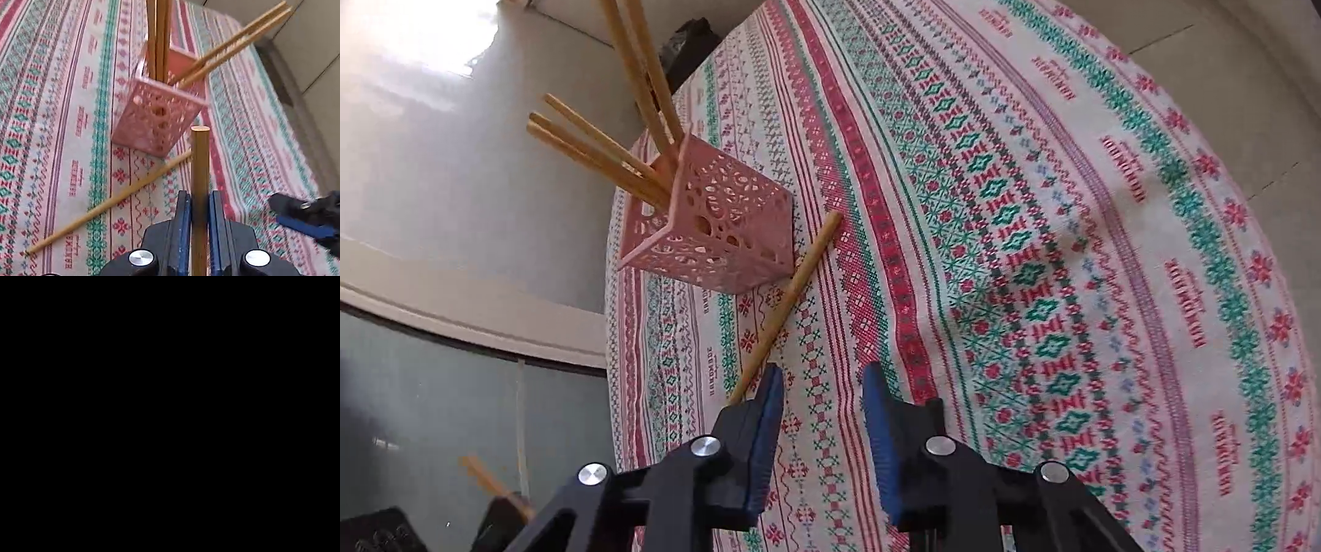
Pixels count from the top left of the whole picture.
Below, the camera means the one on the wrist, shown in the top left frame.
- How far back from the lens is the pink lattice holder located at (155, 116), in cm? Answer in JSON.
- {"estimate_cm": 29.3}
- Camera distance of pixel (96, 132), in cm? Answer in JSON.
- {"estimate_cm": 32.4}
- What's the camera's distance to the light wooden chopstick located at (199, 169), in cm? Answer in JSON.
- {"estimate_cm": 11.0}
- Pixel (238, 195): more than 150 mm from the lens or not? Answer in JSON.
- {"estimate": true}
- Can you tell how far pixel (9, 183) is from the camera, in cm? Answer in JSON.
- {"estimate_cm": 24.6}
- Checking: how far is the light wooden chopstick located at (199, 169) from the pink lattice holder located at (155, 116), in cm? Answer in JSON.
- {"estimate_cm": 18.7}
